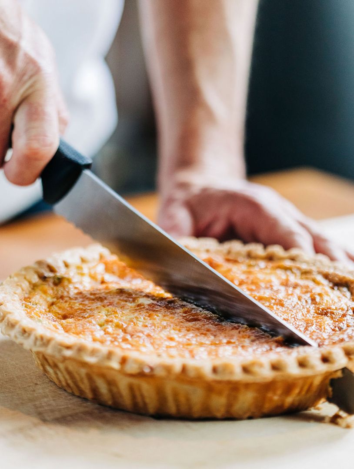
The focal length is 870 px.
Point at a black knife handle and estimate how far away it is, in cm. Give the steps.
Pixel: (62, 172)
Endpoints: (45, 201), (75, 150)
Size in the image = sqrt((75 - 45)**2 + (201 - 150)**2) = 59 px
Real size ~ 3.9 cm
Distance = focal length * real size / size in the image = 870 * 3.9 / 59 = 57.5 cm
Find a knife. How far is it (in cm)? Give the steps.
Pixel: (149, 245)
Endpoints: (44, 168), (316, 344)
Size in the image = sqrt((316 - 44)**2 + (344 - 168)**2) = 324 px
Real size ~ 21.0 cm
Distance = focal length * real size / size in the image = 870 * 21.0 / 324 = 56.4 cm
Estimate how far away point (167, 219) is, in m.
0.716
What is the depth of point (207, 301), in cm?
53.7
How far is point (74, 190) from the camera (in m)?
0.581
